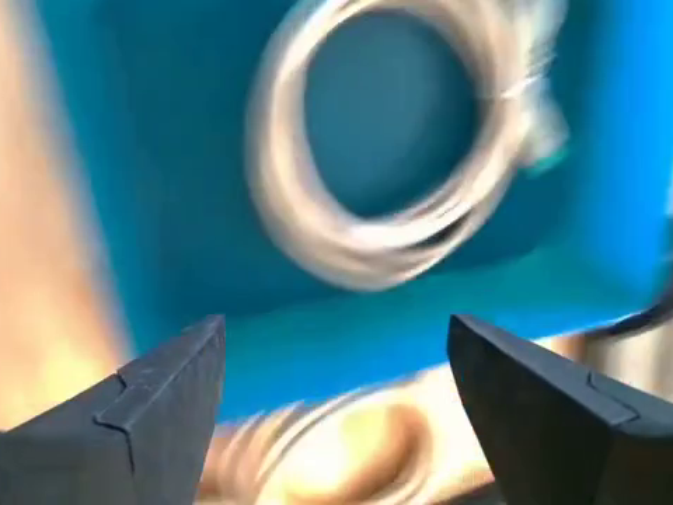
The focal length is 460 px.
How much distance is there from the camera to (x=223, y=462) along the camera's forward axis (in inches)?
11.00

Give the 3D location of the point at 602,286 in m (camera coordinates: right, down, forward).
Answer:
(0.141, 0.018, 0.252)

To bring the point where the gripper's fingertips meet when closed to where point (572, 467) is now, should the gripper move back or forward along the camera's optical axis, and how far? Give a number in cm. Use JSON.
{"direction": "back", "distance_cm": 4.1}

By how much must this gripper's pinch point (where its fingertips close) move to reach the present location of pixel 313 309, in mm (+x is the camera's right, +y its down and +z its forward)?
(-15, 13, 144)

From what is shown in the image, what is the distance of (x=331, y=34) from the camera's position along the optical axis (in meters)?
0.207

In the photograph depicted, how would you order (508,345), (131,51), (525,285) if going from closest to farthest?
(508,345) → (131,51) → (525,285)

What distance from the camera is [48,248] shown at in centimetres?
20.3

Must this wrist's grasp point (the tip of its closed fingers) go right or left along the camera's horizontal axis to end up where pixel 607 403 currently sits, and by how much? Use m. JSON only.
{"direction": "right", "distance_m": 0.036}

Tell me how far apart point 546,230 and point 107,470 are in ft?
0.931

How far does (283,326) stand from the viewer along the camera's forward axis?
0.242m

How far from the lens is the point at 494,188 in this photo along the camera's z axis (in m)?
0.254

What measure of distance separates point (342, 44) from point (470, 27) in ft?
0.197

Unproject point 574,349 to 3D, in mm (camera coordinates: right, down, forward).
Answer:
(165, 68, 329)

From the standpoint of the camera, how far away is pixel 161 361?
0.076 meters

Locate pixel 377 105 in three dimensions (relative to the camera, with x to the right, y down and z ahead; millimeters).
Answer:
(20, -73, 228)

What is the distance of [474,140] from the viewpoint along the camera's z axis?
249 millimetres

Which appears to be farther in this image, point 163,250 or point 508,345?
point 163,250

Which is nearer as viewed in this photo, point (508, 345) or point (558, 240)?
point (508, 345)

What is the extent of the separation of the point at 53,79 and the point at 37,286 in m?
0.097

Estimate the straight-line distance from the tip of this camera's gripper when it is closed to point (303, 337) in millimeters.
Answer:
127

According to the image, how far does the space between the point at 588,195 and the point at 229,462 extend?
26.7cm

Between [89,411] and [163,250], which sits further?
[163,250]

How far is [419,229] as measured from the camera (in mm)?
237

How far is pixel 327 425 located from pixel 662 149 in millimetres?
237

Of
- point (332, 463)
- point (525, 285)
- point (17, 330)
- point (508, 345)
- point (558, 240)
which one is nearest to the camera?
point (508, 345)

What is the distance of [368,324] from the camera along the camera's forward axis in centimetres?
24.0

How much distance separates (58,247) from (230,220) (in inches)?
3.25
